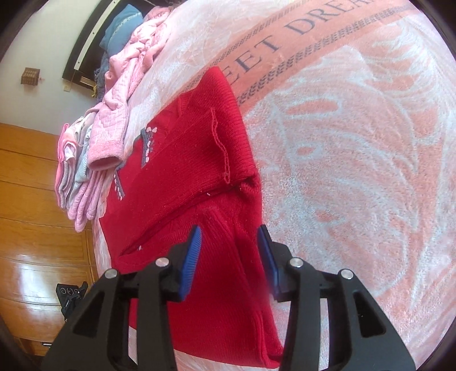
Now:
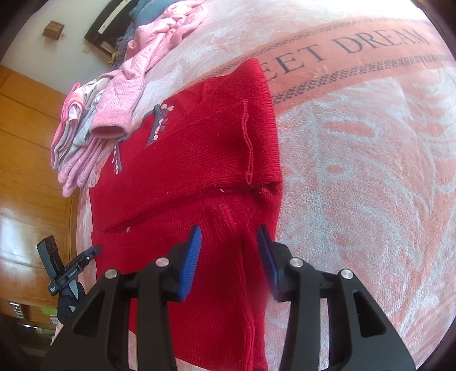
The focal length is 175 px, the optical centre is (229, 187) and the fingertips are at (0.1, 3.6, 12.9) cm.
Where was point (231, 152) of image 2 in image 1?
[209, 158]
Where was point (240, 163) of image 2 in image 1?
[219, 166]
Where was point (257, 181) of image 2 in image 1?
[235, 179]
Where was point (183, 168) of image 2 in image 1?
[173, 182]
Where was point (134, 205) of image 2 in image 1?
[141, 225]
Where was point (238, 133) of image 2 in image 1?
[211, 140]
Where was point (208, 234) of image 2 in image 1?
[205, 235]
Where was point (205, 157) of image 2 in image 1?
[189, 168]
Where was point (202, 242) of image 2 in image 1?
[201, 244]
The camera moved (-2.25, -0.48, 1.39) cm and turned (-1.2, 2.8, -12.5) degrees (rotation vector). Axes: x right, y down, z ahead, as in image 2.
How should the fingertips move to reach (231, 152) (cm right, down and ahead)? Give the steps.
Same point in image 1: (209, 158)
Lens distortion: small
Corrected for the turn = (209, 158) rotated by (1.2, -2.8, 12.5) degrees = (207, 149)
Parallax in x = 207 - 231 = -24 px
Pixels from centre = 207 - 229 = -22 px
Depth = (focal length · move right - pixels from centre · move ahead) / parallax = (175 · (-2.25) - (-22) · 1.39) / (-24) = (-393.75 - (-30.58)) / (-24) = -363.17 / (-24) = 15.1 cm
Right of the camera = (x - centre x) · depth / focal length = (231 - 229) · 15.1 / 175 = 0.2 cm
Down from the camera = (y - centre y) · depth / focal length = (152 - 187) · 15.1 / 175 = -3.0 cm
Offset = (right, down, depth) - fingertips = (0.2, -3.0, 15.1) - (0.1, 3.6, 12.9) = (0.1, -6.6, 2.2) cm
Would the fingertips close on that exact spot? no
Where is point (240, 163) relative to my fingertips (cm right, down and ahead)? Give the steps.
Same point in image 1: (219, 166)
Lens distortion: small
Corrected for the turn = (219, 166) rotated by (1.2, -2.8, 12.5) degrees = (216, 160)
Parallax in x = 216 - 240 = -24 px
Pixels from centre = 216 - 229 = -13 px
Depth = (focal length · move right - pixels from centre · move ahead) / parallax = (175 · (-2.25) - (-13) · 1.39) / (-24) = (-393.75 - (-18.07)) / (-24) = -375.68 / (-24) = 15.7 cm
Right of the camera = (x - centre x) · depth / focal length = (240 - 229) · 15.7 / 175 = 1.0 cm
Down from the camera = (y - centre y) · depth / focal length = (163 - 187) · 15.7 / 175 = -2.2 cm
Offset = (right, down, depth) - fingertips = (1.0, -2.2, 15.7) - (0.1, 3.6, 12.9) = (0.9, -5.8, 2.8) cm
Would the fingertips close on that exact spot? no
